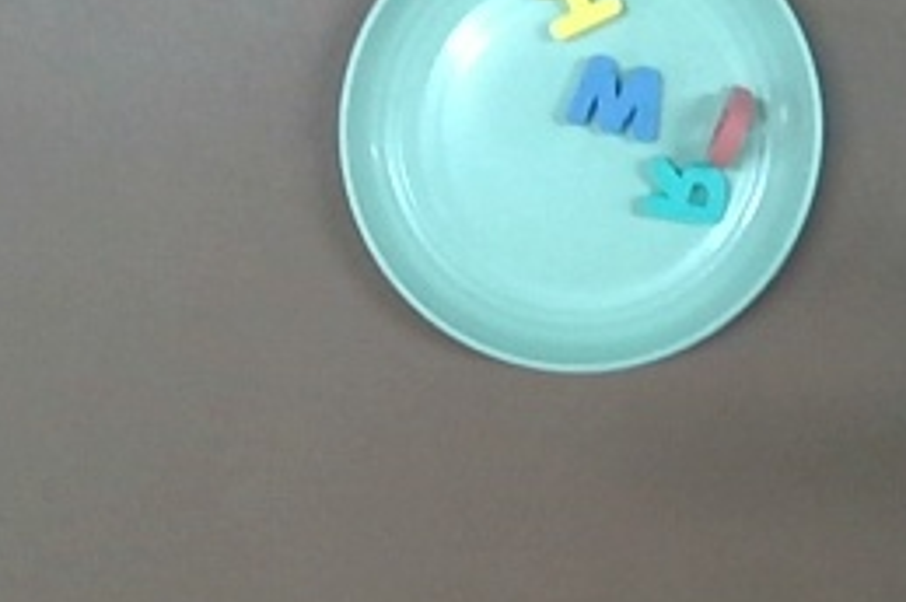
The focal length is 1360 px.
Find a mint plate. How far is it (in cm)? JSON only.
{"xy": [459, 201], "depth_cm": 59.1}
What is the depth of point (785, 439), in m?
0.604
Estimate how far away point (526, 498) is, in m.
0.612
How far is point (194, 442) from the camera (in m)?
0.614
